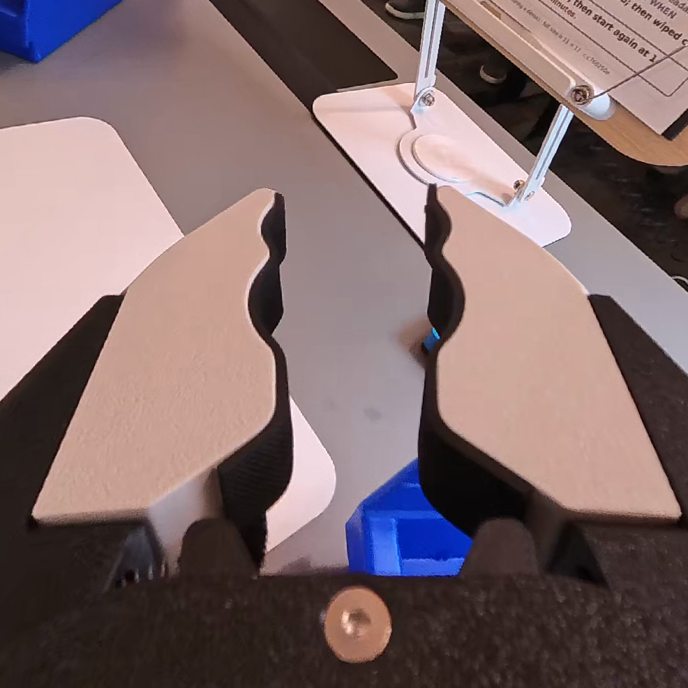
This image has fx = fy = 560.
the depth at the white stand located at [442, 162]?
47.3 cm
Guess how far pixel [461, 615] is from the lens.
5.6 cm
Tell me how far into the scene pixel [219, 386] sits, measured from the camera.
8.1 cm
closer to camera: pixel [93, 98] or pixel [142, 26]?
pixel [93, 98]
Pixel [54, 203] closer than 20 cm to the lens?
no
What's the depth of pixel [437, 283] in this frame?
10.2 cm
